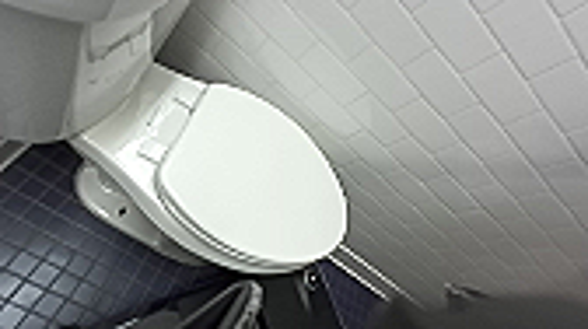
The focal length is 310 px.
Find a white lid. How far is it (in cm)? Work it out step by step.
Pixel: (246, 183)
Endpoints: (183, 136), (341, 233)
Size in pixels = sqrt((341 - 183)**2 + (233 - 136)**2) = 185 px
True size ~ 41.3 cm
Distance from the camera = focal length * true size / size in pixels = 310 * 41.3 / 185 = 69.2 cm
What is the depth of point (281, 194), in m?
0.682
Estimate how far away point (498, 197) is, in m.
0.778
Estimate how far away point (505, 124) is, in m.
0.625
